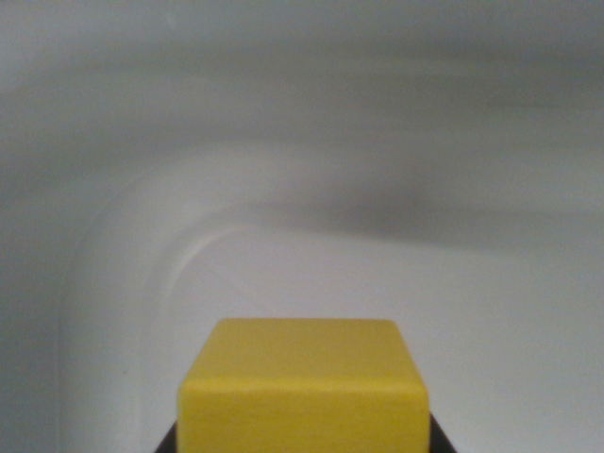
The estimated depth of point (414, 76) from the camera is 21.9 centimeters.
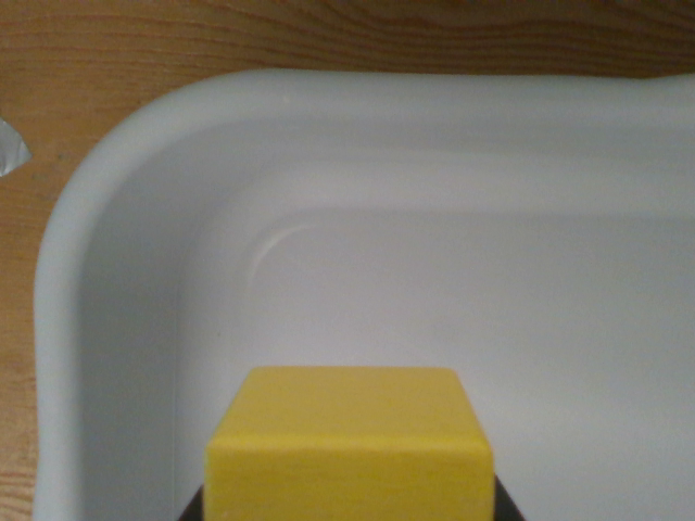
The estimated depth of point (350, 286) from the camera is 36.6 centimeters.
